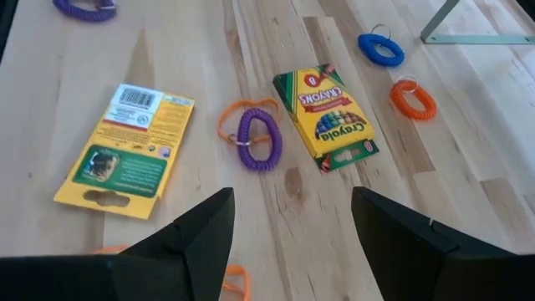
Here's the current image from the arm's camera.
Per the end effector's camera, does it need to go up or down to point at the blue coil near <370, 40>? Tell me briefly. Needs to go up.
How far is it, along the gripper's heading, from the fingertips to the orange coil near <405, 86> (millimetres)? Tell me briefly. Roughly 226 mm ahead of the tips.
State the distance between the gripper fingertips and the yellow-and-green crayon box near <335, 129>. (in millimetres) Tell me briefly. About 169 mm straight-line.
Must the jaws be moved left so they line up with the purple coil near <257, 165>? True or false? true
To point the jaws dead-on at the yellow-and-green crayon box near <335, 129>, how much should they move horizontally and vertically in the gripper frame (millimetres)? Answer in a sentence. It's 50 mm right and 20 mm down in the gripper's frame.
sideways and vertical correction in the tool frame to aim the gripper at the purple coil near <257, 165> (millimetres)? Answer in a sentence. Aligning the claw with the purple coil near <257, 165> in the tool frame takes 25 mm left and 42 mm down.
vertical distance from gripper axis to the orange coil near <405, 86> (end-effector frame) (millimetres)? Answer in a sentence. The orange coil near <405, 86> is 13 mm up.
